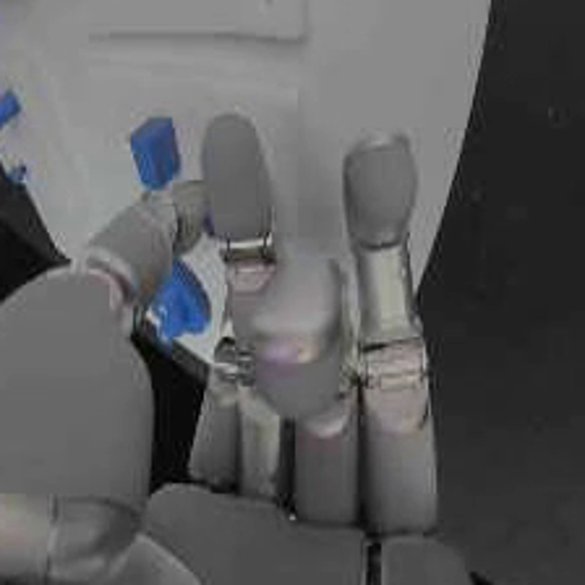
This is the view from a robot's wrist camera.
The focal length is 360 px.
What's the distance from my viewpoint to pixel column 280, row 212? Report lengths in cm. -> 14.1 centimeters
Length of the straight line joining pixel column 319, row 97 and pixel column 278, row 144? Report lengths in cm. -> 2.1 centimeters
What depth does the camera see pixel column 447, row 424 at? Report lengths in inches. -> 7.5 inches
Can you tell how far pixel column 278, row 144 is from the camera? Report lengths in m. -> 0.124 meters
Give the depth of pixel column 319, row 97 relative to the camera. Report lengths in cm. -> 11.4 centimeters
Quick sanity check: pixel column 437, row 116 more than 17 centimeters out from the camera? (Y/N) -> N
